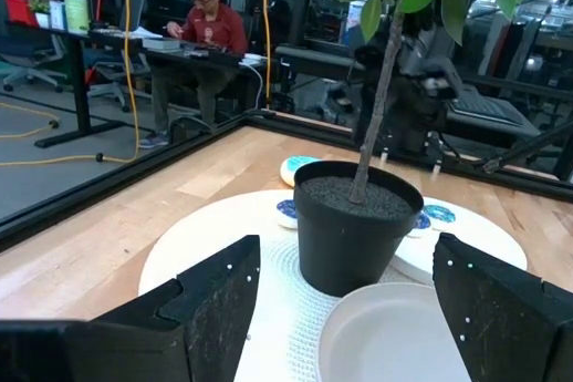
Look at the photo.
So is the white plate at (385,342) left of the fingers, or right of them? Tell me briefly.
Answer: Right!
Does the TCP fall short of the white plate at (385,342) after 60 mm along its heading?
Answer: yes
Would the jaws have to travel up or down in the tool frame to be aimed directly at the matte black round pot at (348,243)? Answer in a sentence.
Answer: The gripper should go down.
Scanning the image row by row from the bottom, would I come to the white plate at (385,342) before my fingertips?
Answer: Yes.
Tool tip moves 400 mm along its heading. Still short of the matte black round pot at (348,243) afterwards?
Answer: no
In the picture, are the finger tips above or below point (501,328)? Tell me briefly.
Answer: In the picture, the finger tips are above point (501,328).
